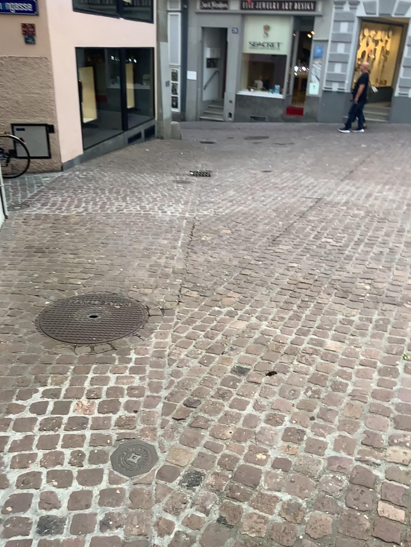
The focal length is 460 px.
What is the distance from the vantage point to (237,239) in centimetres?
466

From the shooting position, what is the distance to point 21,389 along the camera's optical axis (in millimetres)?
2362

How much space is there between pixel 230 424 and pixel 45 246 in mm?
2959

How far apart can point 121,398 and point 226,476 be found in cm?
72

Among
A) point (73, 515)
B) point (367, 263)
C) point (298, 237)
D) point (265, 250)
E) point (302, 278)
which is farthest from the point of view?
point (298, 237)

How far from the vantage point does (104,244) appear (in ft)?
14.9

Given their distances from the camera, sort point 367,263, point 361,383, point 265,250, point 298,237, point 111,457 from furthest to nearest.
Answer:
point 298,237 → point 265,250 → point 367,263 → point 361,383 → point 111,457

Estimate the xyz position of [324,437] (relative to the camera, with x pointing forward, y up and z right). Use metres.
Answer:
(2.03, -0.72, 0.52)

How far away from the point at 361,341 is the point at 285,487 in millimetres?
1217

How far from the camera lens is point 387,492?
68.7 inches

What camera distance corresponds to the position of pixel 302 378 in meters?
2.46

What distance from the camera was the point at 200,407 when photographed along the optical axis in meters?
2.28

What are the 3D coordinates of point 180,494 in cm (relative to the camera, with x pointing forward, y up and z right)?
(180, -85, -10)

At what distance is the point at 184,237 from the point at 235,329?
6.36 ft

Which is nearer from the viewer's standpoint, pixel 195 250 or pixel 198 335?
pixel 198 335

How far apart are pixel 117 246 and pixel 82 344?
181cm

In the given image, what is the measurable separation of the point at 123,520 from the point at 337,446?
918 mm

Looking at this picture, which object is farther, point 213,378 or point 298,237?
point 298,237

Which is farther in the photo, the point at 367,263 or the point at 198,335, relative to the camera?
the point at 367,263

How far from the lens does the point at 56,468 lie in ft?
6.26

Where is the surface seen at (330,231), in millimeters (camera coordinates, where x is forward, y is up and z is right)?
(4793, 441, 1298)

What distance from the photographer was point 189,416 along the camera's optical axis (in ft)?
7.30

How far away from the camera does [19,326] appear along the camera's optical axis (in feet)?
9.75
